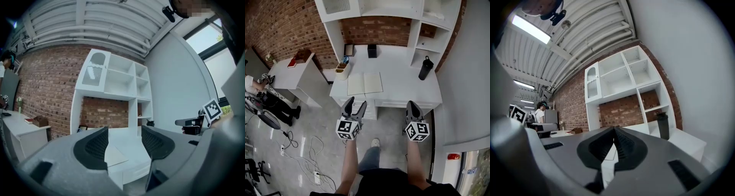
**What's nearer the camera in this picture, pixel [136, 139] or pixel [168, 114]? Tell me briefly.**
Pixel [136, 139], by the look of it.

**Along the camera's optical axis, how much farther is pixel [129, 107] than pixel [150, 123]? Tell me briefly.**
It's 31.7 centimeters deeper.

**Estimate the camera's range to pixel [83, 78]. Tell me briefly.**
The camera is 51.3 centimeters from pixel [83, 78].

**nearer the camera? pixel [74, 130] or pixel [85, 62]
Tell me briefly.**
That's pixel [74, 130].

